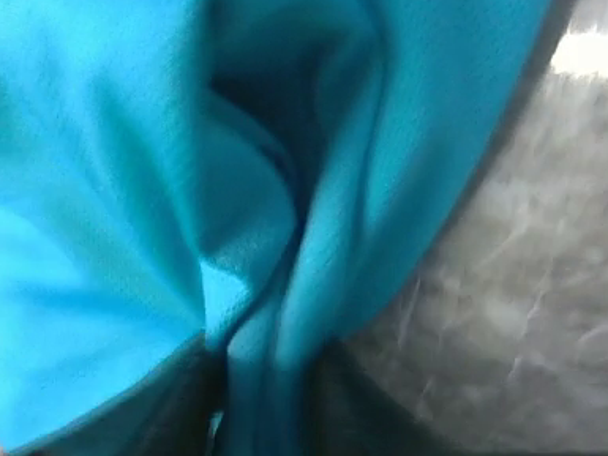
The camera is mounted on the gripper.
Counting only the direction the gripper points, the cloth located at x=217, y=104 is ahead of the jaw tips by 1.4 centimetres.
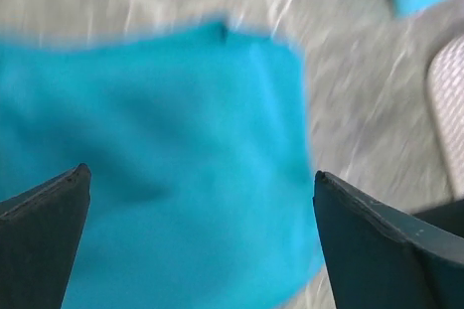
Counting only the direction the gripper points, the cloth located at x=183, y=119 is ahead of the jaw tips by 8.5 centimetres.
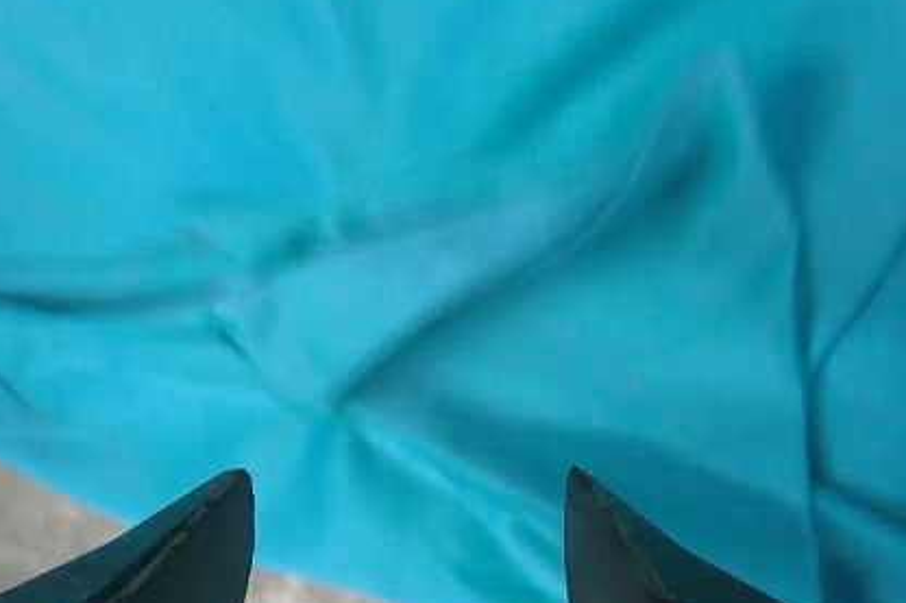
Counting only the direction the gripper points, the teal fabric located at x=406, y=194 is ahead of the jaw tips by 10.2 centimetres.
